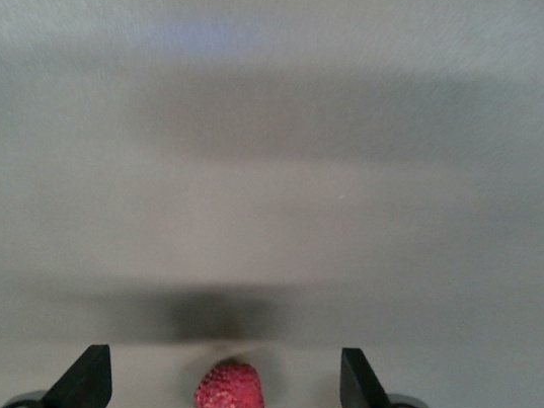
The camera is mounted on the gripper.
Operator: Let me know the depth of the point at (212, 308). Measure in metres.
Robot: Roughly 0.175 metres.
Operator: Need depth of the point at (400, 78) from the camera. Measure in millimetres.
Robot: Roughly 145 millimetres.
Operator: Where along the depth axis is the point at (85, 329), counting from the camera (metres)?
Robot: Roughly 0.173 metres.
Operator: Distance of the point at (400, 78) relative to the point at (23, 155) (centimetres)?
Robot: Roughly 14.3 centimetres.
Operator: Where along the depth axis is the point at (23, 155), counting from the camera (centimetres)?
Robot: Roughly 14.3 centimetres.
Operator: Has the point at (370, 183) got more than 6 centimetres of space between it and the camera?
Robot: Yes.
